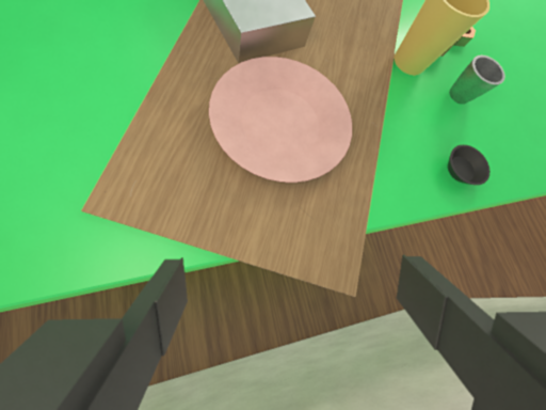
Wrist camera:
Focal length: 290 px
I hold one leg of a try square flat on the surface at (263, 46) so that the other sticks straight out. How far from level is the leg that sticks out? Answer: about 0 degrees
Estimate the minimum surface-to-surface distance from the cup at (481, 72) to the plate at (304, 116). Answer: about 17.4 cm
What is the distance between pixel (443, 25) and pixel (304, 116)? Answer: about 18.8 cm
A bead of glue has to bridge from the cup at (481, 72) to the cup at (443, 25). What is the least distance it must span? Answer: about 3.4 cm
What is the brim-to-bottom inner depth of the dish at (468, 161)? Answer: about 1.2 cm
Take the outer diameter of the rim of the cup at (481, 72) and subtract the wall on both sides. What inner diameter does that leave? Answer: about 4.1 cm
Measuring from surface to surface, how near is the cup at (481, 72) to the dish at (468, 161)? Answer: about 7.6 cm
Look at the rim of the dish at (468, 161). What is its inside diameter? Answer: about 5.0 cm
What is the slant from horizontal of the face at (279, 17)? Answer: about 1 degree
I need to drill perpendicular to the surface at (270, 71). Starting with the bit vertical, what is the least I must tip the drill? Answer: about 20 degrees
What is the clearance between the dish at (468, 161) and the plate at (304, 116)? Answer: about 13.0 cm
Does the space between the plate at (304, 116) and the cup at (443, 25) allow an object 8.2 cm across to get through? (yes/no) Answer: yes
